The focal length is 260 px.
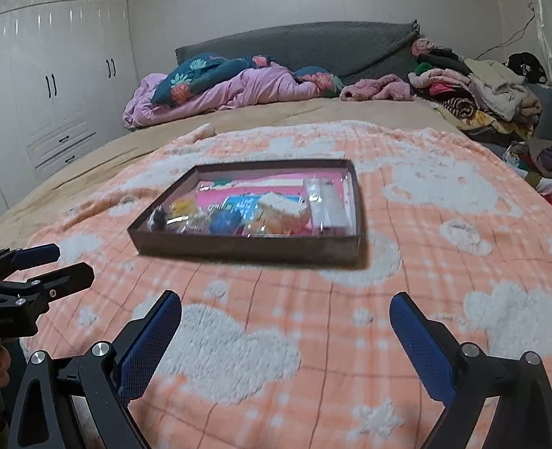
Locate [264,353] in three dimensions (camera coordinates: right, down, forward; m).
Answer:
(-0.011, 0.110, 0.201)

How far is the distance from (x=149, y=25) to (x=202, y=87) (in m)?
1.750

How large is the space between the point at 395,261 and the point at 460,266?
0.079 m

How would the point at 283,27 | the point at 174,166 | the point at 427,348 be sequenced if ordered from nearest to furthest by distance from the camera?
the point at 427,348 < the point at 174,166 < the point at 283,27

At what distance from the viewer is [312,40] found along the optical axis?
1.669 metres

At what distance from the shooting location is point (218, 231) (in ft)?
1.043

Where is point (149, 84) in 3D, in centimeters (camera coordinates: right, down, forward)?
(-93.2, -101.1, 152.3)

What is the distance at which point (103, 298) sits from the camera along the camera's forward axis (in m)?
0.261

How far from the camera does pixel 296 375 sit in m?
0.181

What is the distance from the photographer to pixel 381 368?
0.168 meters

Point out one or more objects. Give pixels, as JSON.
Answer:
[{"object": "clear packet", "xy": [326, 205]}, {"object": "white wardrobe", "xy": [35, 93]}]

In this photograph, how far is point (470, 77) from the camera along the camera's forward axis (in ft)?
3.646

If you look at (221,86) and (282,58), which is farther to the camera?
(282,58)

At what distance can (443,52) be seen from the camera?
4.161 ft

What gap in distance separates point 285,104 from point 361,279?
1.308 meters

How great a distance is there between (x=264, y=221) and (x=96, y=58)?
9.401 feet

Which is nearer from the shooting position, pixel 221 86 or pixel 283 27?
pixel 221 86

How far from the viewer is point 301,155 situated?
1.849 ft
